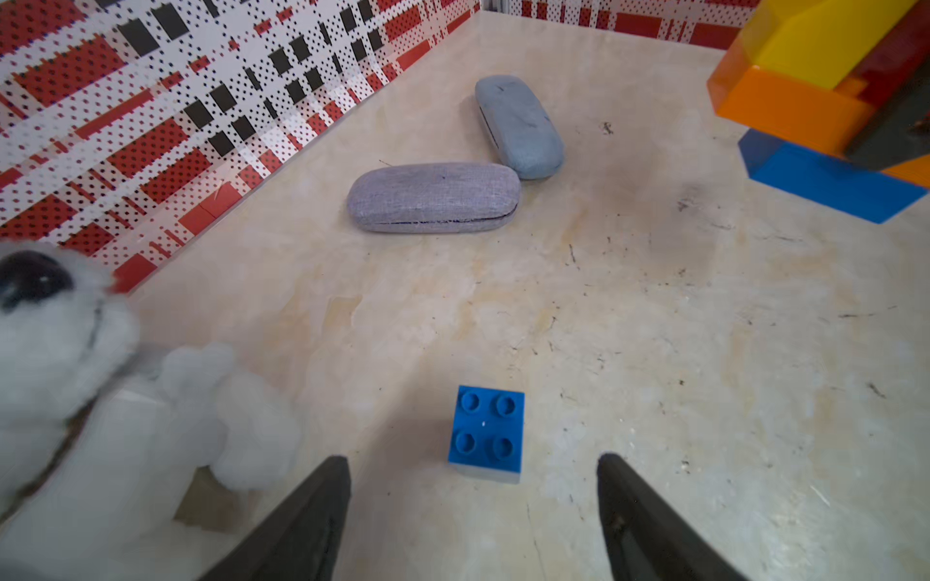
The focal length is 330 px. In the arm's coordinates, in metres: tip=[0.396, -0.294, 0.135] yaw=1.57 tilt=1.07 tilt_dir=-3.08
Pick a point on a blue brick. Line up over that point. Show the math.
Blue brick: at (487, 430)
Where the gripper would land: (496, 498)
Error right in the image ≈ 0.002 m
Error up in the image ≈ 0.020 m
Image right, in the arm's axes = (cos(yaw), sin(yaw)) = (cos(1.57), sin(1.57)) = (0.001, 1.000)
Image up, in the arm's axes = (-sin(yaw), cos(yaw)) = (-1.000, 0.001)
Move = error right × image right + error up × image up = 0.002 × (0.001, 1.000) + 0.020 × (-1.000, 0.001) = (-0.020, 0.002) m
Target = tip + move = (0.396, -0.294) + (-0.020, 0.002) = (0.376, -0.292) m
Distance to move = √((-0.020)² + 0.002²) = 0.02010 m
Already lined up (within 0.02 m)? 0.02010 ≥ 0.02, so no
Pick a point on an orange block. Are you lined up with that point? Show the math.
Orange block: at (805, 101)
Where the gripper would land: (496, 498)
Error right in the image ≈ 0.137 m
Error up in the image ≈ 0.116 m
Image right, in the arm's axes = (cos(yaw), sin(yaw)) = (cos(1.57), sin(1.57)) = (0.001, 1.000)
Image up, in the arm's axes = (-sin(yaw), cos(yaw)) = (-1.000, 0.001)
Move = error right × image right + error up × image up = 0.137 × (0.001, 1.000) + 0.116 × (-1.000, 0.001) = (-0.116, 0.137) m
Target = tip + move = (0.396, -0.294) + (-0.116, 0.137) = (0.280, -0.157) m
Distance to move = √((-0.116)² + 0.137²) = 0.180 m
Lined up (within 0.02 m)? 0.180 ≥ 0.02, so no
